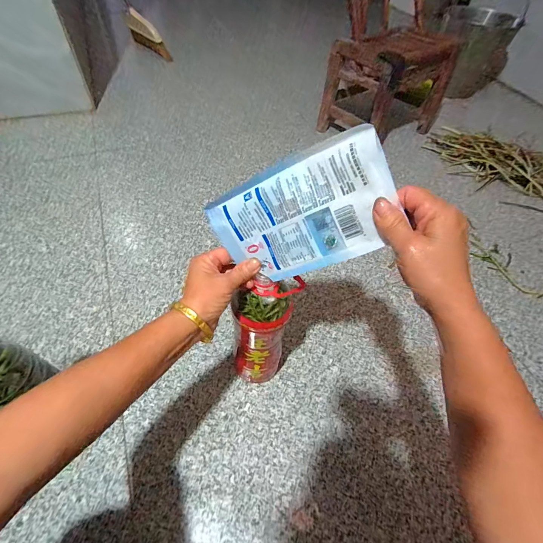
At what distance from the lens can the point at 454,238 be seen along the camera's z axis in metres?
0.24

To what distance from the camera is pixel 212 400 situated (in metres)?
0.58

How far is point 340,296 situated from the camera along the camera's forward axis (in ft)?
2.42

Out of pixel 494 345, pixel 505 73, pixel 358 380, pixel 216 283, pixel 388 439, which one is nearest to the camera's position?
pixel 494 345

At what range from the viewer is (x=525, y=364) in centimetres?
66.4

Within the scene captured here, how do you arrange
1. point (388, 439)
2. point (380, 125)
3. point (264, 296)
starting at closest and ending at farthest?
point (264, 296) < point (388, 439) < point (380, 125)

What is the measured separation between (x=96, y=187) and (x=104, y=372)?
841mm

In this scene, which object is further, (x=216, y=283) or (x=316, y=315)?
(x=316, y=315)

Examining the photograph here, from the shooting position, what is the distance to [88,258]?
764 millimetres

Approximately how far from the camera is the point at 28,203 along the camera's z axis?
2.870 feet

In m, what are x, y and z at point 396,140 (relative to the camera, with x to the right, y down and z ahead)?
(0.501, -0.525, 1.213)

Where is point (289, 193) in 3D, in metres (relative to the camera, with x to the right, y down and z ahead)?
(0.019, -0.079, 0.308)

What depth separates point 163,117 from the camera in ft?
3.90

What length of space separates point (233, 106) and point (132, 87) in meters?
0.47

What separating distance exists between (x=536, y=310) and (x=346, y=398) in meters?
0.55

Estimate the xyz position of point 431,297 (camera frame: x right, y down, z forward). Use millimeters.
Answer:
(125, 20, 237)

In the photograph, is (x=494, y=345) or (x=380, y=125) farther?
(x=380, y=125)

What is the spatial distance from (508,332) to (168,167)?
1072mm

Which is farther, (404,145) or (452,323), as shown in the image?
(404,145)

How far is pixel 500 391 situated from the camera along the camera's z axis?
0.724 feet

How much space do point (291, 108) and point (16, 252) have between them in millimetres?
1194

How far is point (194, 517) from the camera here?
473 mm

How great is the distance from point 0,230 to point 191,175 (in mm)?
533
